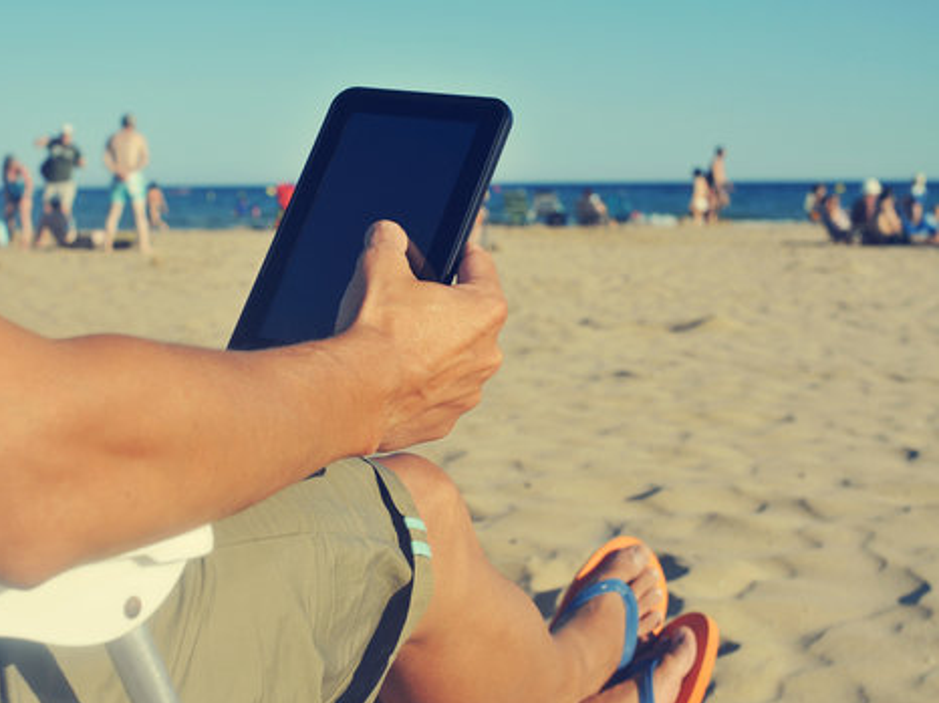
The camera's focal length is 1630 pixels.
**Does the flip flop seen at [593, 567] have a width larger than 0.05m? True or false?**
True

